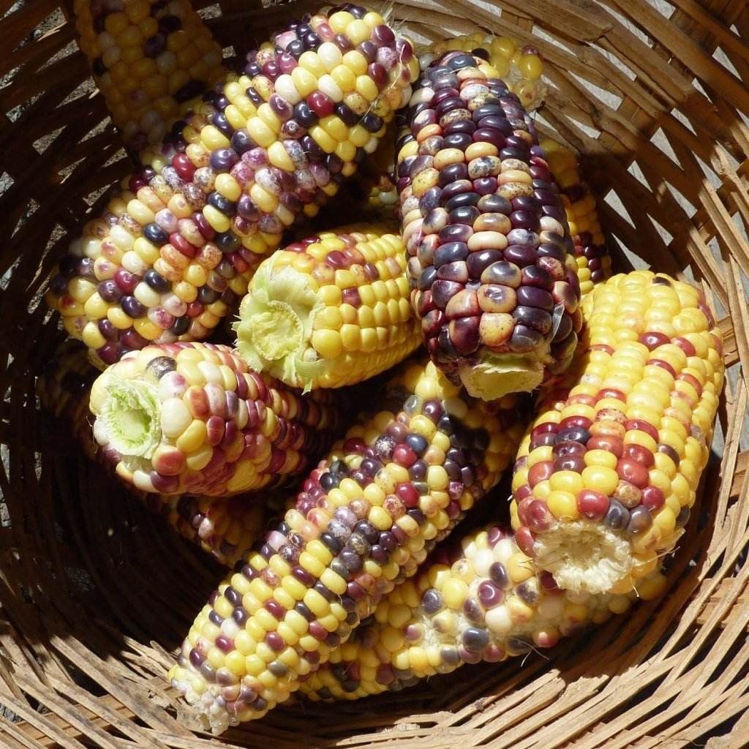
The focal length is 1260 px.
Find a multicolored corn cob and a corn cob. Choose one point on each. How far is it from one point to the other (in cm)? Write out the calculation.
Multicolored corn cob: pixel (344, 543), depth ≈ 39.4 cm
Corn cob: pixel (232, 186), depth ≈ 39.8 cm
Gap in the image plane ≈ 11.8 cm
Depth gap = 39.8 − 39.4 = 0.4 cm
Straight-line distance = √(gap in the image plane² + depth gap²) = √(11.8² + 0.4²) = 11.8 cm
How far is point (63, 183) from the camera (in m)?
0.47
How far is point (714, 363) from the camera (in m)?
0.39
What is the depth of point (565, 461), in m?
0.36
